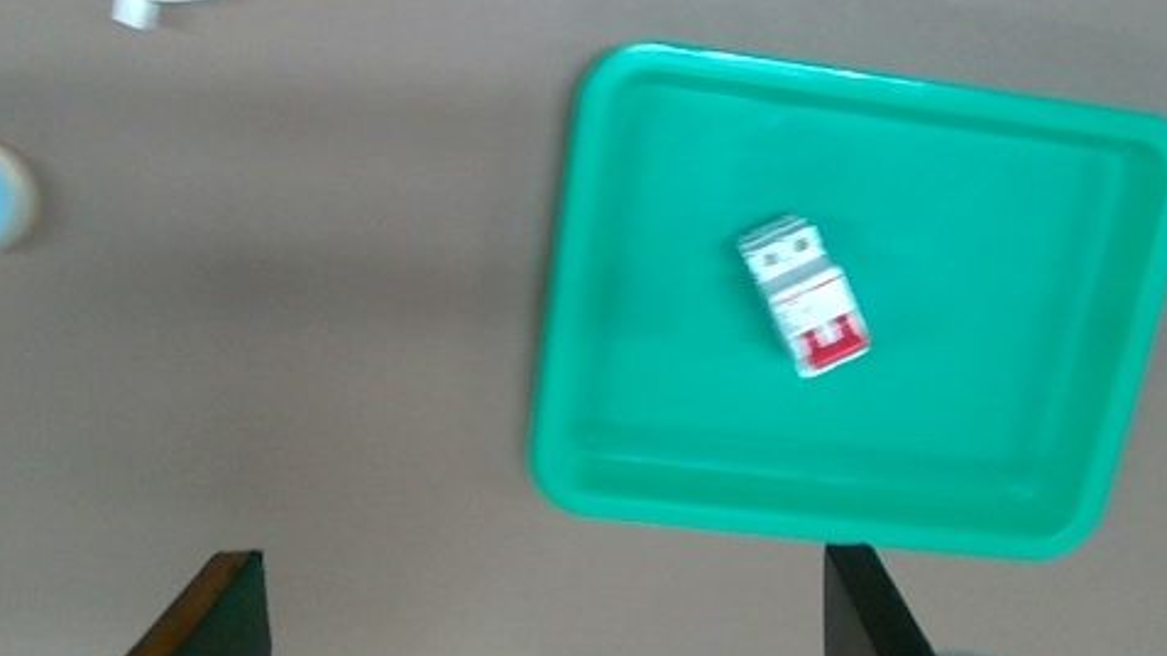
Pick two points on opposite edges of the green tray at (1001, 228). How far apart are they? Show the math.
Physical span ~ 32.9 cm
Opposite edges: (554, 269), (1148, 354)
Apparent span = sqrt((1148 - 554)**2 + (354 - 269)**2) = 600 px
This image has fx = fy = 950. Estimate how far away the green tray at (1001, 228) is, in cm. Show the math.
Depth = focal length * physical span / apparent span = 950 * 32.9 / 600 = 52.1 cm
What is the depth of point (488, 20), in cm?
48.7
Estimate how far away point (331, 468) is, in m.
0.544
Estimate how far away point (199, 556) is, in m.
0.554
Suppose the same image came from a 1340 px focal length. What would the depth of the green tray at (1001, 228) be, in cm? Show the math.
Depth = focal length * physical span / apparent span = 1340 * 32.9 / 600 = 73.5 cm
